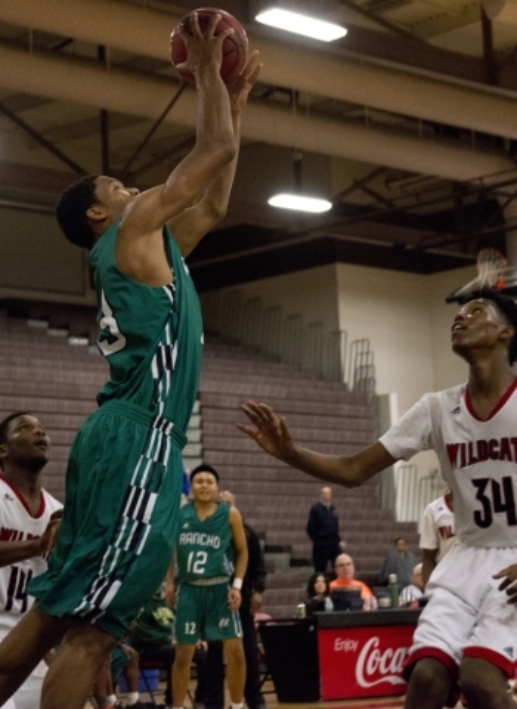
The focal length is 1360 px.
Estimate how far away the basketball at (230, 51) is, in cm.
489.1
